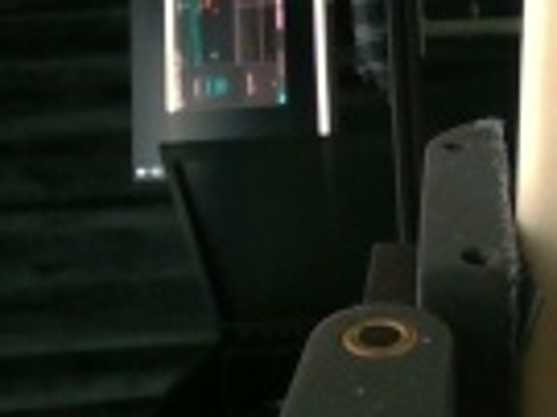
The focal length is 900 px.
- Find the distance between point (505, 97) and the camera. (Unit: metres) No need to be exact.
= 1.6
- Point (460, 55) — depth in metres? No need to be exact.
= 1.6
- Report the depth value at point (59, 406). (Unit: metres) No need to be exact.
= 2.1
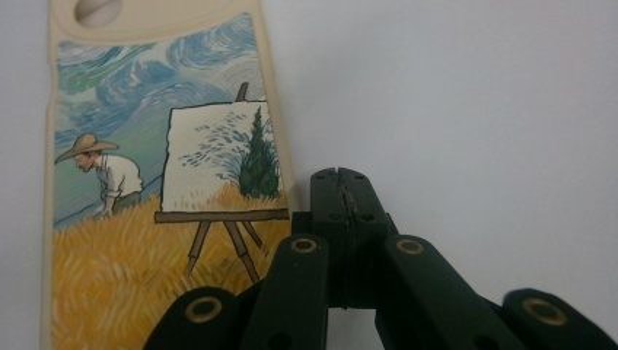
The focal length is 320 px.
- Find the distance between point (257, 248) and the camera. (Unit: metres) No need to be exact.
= 0.1
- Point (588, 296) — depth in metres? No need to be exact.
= 0.1
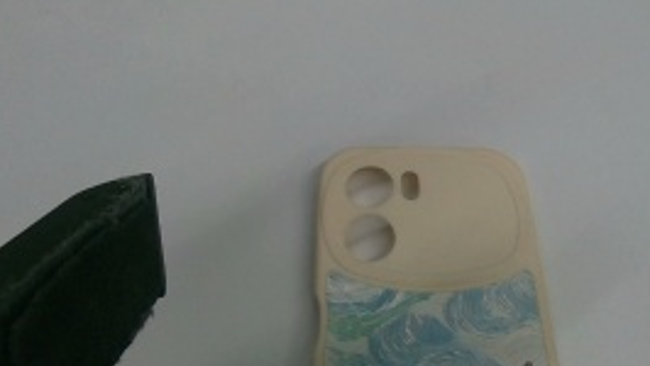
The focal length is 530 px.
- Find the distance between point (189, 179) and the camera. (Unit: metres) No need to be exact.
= 0.2
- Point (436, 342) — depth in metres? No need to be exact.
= 0.2
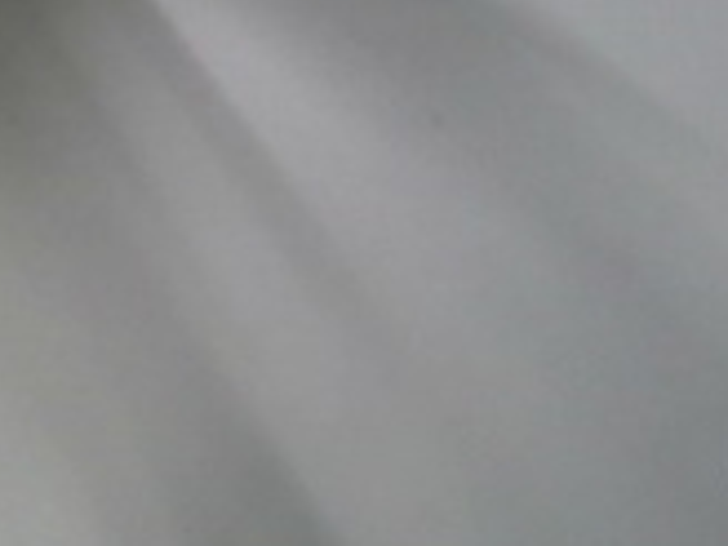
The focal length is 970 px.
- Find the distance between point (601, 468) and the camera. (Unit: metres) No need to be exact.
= 0.2
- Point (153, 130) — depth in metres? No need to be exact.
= 0.2
